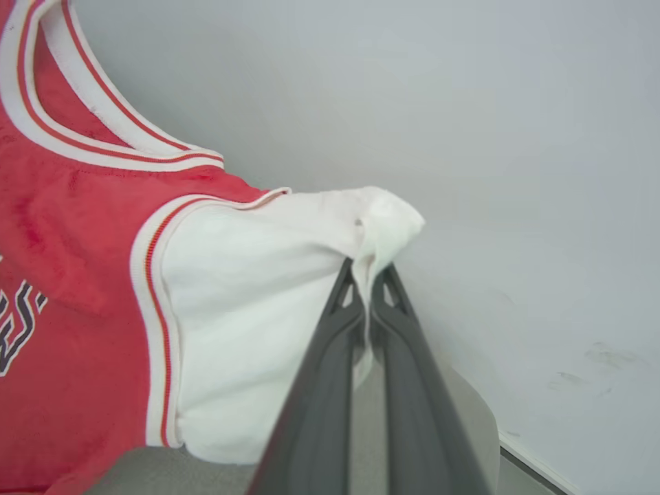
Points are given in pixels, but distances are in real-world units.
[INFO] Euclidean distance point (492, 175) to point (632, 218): 175 mm
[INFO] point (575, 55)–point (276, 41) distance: 348 mm
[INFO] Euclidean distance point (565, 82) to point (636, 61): 63 mm
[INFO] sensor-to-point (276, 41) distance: 437 mm
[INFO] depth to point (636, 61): 284 mm
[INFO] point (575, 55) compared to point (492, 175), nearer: point (575, 55)
